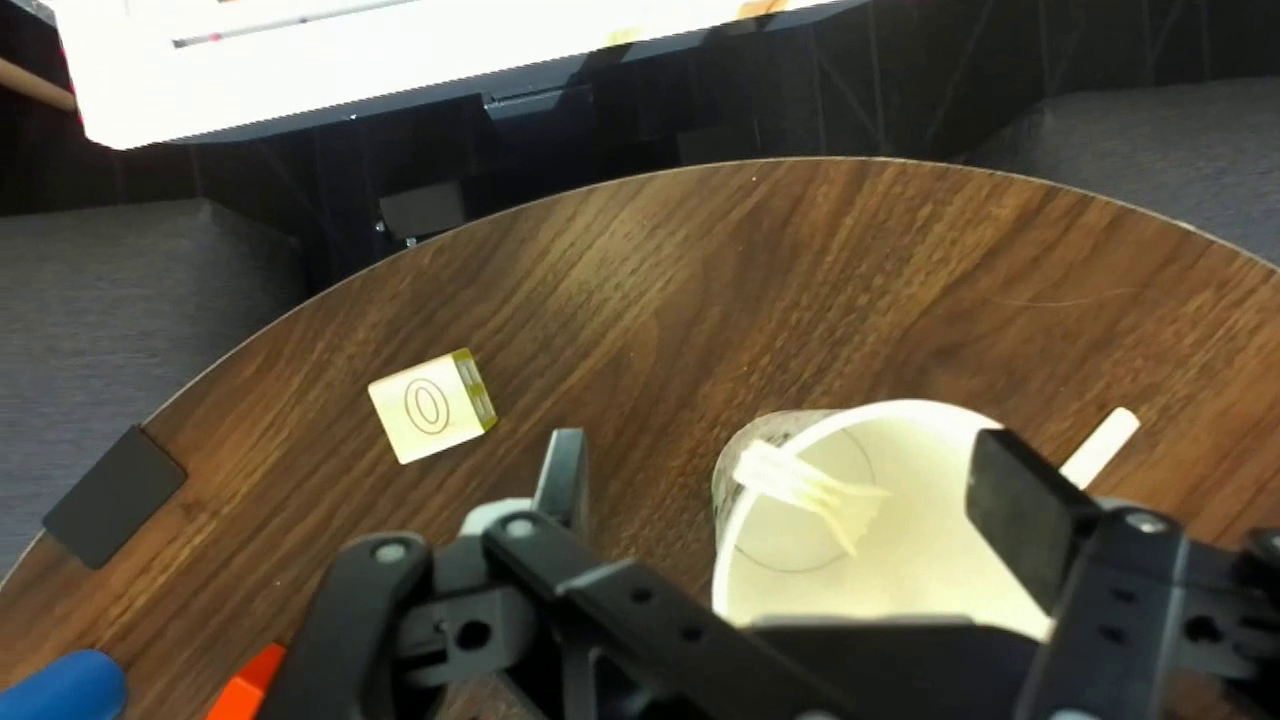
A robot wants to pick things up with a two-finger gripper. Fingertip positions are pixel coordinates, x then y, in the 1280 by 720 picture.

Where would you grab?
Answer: [[376, 429], [511, 375]]

